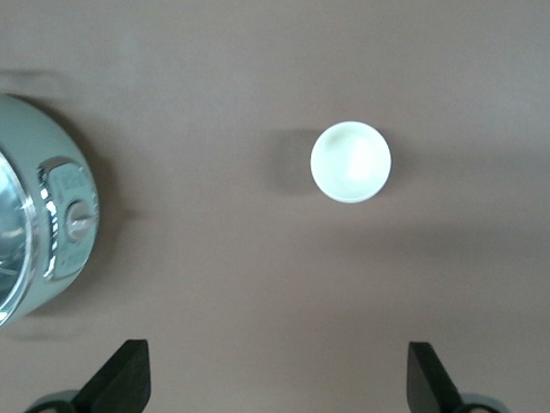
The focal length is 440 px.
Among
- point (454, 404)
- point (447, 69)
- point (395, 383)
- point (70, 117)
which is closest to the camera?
point (454, 404)

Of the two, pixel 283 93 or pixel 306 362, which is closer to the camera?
pixel 283 93

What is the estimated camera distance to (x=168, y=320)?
55.2 centimetres

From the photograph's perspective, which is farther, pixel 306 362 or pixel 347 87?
pixel 306 362

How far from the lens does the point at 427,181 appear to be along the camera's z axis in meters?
0.498

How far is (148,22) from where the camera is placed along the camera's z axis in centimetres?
48.7

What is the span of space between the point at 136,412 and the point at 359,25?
0.443m

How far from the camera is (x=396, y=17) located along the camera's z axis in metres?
0.467

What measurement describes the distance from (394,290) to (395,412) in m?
0.166

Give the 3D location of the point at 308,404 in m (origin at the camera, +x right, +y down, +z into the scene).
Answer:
(0.043, 0.253, 0.561)

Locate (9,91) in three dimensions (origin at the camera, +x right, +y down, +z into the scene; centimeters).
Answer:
(-29.9, -13.1, 51.2)

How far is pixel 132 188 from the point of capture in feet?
1.718

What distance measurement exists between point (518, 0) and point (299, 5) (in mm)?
240

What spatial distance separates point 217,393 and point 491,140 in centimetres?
45.5

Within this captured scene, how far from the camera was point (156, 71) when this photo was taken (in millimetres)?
496

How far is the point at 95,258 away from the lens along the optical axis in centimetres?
54.3

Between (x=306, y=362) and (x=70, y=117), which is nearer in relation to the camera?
(x=70, y=117)

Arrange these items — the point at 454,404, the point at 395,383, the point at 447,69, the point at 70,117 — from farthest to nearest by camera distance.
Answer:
1. the point at 395,383
2. the point at 70,117
3. the point at 447,69
4. the point at 454,404

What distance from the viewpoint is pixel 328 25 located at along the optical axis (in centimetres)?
47.4

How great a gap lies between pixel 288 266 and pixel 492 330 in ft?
0.876

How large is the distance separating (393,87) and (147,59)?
276mm

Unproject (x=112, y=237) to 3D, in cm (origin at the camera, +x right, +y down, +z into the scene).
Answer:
(-19.2, 3.6, 53.7)

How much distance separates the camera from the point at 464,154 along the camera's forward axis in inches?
19.26
